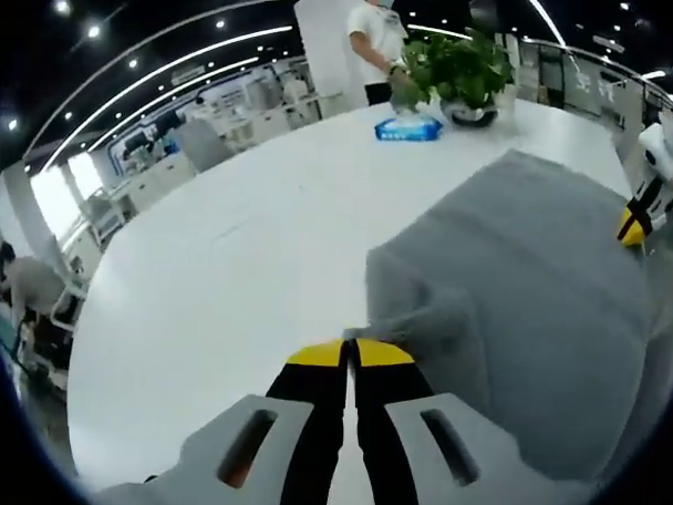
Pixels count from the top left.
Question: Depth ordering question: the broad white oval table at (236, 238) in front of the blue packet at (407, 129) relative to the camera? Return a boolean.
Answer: True

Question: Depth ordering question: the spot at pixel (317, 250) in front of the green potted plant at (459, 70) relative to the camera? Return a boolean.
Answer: True

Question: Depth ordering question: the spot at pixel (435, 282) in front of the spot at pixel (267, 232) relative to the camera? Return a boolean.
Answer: True

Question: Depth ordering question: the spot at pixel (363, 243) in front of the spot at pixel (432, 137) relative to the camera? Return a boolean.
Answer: True

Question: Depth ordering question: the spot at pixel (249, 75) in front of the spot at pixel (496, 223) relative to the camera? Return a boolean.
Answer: False

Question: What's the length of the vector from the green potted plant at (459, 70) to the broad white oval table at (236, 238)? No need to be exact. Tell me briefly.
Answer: ~26 inches

